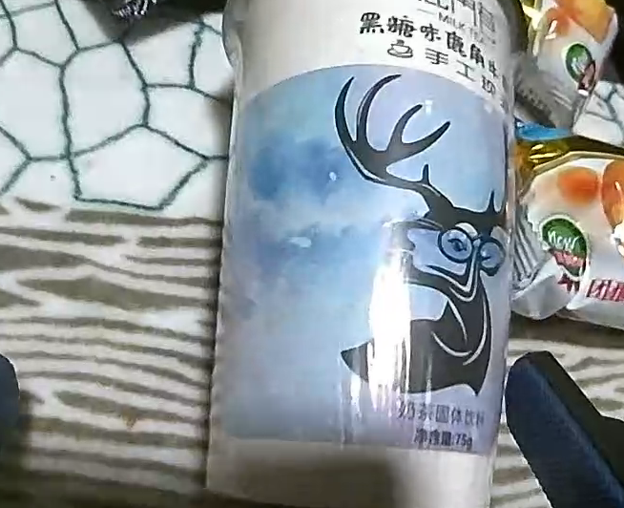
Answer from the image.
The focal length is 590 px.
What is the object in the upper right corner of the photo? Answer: A wrapped snack package
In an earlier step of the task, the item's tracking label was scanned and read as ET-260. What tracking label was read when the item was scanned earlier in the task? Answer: ET-260
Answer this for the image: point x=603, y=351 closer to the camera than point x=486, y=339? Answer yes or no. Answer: no
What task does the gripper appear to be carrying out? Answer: The gripper appears to be positioning itself to grasp the cup.
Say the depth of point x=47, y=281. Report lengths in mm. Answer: around 142 mm
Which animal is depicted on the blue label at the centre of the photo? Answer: Deer
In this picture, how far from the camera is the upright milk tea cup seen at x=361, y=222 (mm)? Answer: around 100 mm
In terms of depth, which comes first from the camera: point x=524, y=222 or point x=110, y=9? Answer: point x=524, y=222
